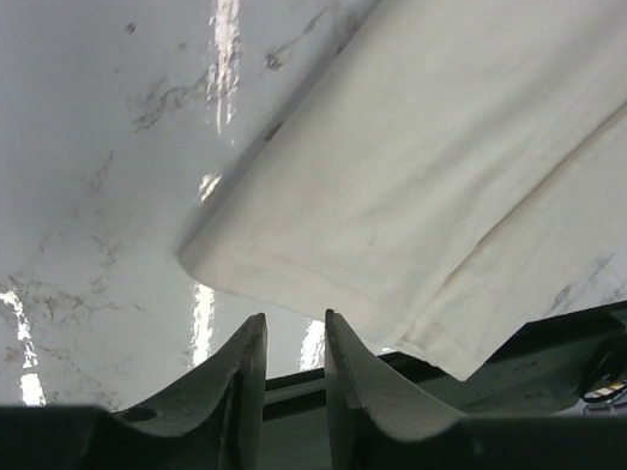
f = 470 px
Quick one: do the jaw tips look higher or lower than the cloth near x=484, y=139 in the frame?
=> lower
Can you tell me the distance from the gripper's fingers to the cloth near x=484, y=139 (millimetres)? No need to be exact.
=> 131
